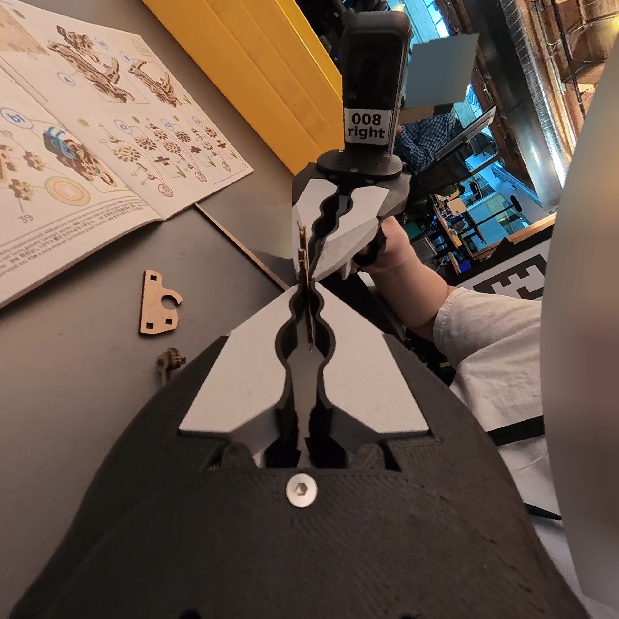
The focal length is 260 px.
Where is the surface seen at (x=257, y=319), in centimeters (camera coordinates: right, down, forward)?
(-2.1, 0.4, 10.4)

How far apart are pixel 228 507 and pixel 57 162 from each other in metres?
0.164

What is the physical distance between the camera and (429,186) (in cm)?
182.4

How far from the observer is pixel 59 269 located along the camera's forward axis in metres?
0.108

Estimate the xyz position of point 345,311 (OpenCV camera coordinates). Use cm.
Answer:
(1.5, 0.1, 10.9)

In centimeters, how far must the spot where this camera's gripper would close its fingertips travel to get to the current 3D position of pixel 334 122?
26.1

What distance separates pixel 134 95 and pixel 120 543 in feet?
0.894

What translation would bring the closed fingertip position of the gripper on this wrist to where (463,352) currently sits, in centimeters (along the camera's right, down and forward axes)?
(22.8, 7.8, 23.1)

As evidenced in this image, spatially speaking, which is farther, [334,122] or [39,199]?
[334,122]

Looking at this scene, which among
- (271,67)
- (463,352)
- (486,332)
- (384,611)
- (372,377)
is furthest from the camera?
(463,352)

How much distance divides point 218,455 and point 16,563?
80 millimetres

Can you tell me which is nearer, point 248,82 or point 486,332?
point 248,82

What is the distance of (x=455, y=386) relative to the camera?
36.3 cm

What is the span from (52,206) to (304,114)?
290 mm

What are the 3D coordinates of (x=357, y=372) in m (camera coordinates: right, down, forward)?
(0.015, 0.019, 0.080)

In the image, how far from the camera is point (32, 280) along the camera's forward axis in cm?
10.0

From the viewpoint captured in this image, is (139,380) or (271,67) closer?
(139,380)

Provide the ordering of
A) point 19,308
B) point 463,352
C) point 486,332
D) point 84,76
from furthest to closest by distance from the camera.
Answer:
1. point 463,352
2. point 486,332
3. point 84,76
4. point 19,308

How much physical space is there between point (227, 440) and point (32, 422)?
83mm

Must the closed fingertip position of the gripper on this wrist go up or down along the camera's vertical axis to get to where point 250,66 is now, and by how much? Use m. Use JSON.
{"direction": "up", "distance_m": 0.252}

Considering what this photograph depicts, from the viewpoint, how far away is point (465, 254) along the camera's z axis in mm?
4742

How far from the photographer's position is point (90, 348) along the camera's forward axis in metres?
0.113

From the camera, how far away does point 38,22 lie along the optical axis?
0.526 feet

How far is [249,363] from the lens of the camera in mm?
84

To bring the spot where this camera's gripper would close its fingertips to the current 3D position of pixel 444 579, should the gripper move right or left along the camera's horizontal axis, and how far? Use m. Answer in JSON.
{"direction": "right", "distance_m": 0.021}

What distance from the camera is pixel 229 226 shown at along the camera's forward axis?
0.710 ft

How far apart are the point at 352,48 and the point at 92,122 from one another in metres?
0.174
